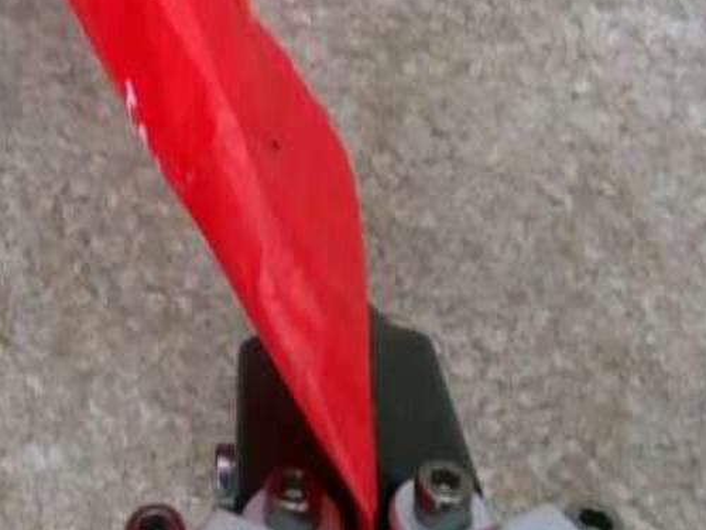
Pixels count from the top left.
**For this image, determine the depth of the surface at (459,130). (in cm) Round it.**
15 centimetres

**Depth to the surface at (511,283), please. (in cm) Round it.**
14 centimetres

**How much distance separates the camera from the surface at (448,293) (cm)? Round it.**
14 centimetres

**Tell me the distance from the viewpoint to the surface at (307,43). (in cm) Round it.**
15 centimetres

**So how far is the surface at (307,43) from the surface at (511,283) (cm)? Round it.**
6 centimetres

**How far does the camera sit from the surface at (472,419) (cm)? Round it.**
13 centimetres

